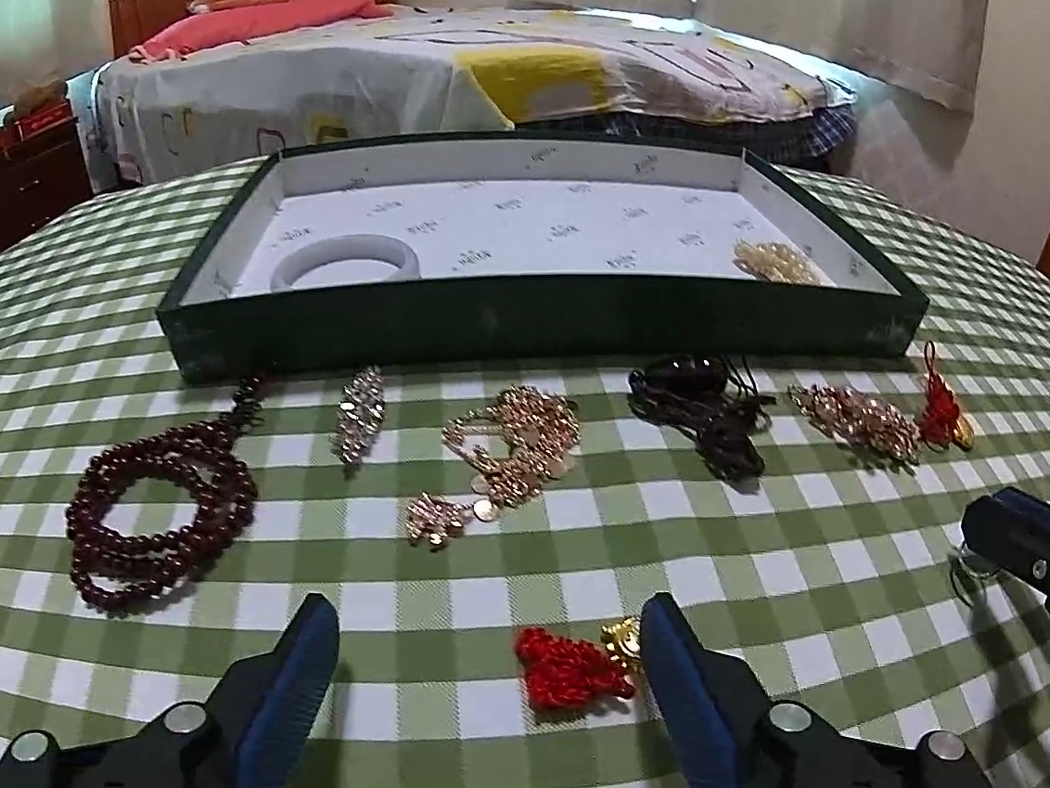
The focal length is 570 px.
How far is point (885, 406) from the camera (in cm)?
18.4
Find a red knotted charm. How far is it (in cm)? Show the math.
Location: (570, 663)
Opposite edges: (522, 676), (616, 654)
Apparent span = √((616 - 522)² + (676 - 654)²) = 97 px
Physical span ≈ 2.2 cm
Distance = focal length · physical span / apparent span = 570 · 2.2 / 97 = 12.9 cm
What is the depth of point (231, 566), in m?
0.147
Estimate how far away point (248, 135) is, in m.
0.758
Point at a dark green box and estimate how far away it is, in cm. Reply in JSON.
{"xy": [538, 321], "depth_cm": 19.8}
